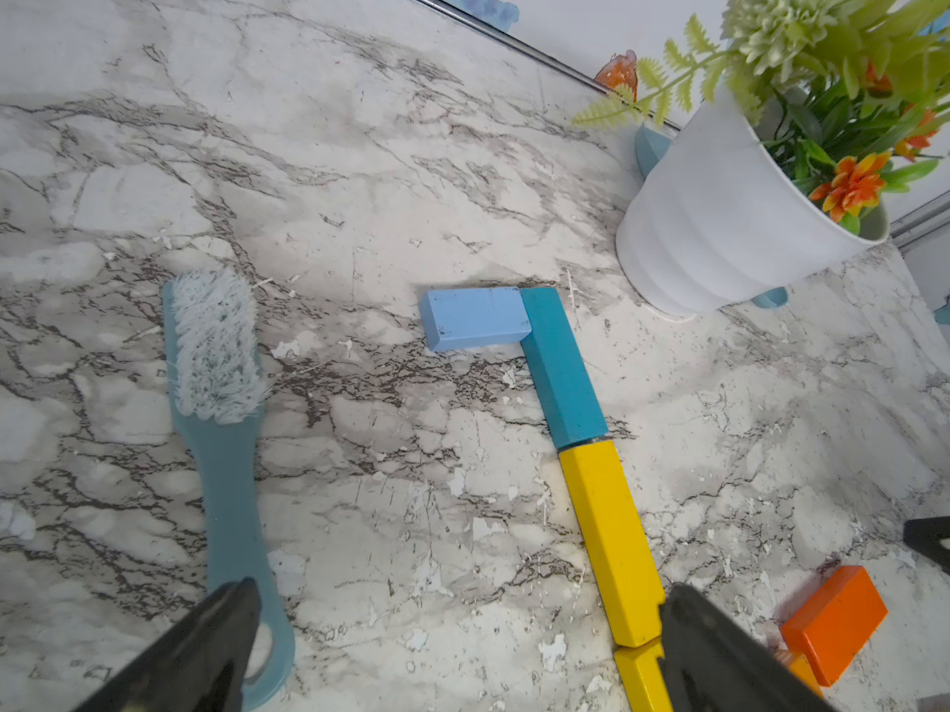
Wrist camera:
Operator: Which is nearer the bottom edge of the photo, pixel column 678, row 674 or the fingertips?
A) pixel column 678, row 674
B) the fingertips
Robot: A
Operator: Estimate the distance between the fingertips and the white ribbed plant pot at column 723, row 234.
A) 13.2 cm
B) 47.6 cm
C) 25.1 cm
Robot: C
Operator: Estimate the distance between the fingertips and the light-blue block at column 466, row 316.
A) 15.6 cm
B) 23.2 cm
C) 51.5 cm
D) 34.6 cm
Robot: A
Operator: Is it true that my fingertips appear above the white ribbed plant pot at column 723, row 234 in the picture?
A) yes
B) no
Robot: B
